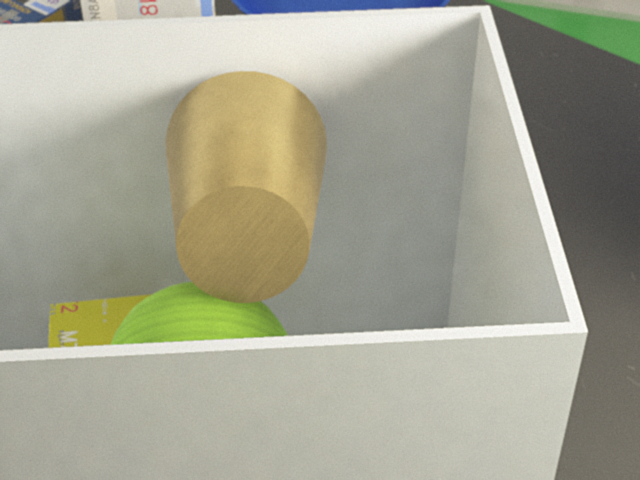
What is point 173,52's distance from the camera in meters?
0.55

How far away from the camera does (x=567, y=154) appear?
2.664 feet

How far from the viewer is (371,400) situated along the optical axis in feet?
1.38

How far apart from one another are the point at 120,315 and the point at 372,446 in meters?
0.20

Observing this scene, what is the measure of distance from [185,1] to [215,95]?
0.10 m

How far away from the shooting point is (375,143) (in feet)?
1.94

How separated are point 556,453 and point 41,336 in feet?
1.10

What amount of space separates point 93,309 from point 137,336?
0.12m

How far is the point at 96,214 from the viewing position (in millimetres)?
612

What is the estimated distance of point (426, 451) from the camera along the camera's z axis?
1.451 feet

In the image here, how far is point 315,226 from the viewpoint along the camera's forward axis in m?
0.63

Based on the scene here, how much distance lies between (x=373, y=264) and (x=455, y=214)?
55mm

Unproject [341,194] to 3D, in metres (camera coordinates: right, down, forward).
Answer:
(0.011, -0.023, 0.613)

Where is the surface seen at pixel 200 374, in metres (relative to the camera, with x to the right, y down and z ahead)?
(-0.041, 0.046, 0.404)

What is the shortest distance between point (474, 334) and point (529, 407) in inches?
1.80

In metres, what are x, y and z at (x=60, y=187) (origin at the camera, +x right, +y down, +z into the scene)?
(-0.130, -0.026, 0.598)

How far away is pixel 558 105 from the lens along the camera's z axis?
851mm

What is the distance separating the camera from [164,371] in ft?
1.32

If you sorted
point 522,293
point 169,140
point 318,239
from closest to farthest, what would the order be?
point 522,293
point 169,140
point 318,239

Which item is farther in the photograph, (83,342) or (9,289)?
(9,289)

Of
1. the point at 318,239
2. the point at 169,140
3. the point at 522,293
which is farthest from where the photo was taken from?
the point at 318,239

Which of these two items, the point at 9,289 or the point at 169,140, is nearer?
the point at 169,140

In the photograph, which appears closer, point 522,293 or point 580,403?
point 522,293
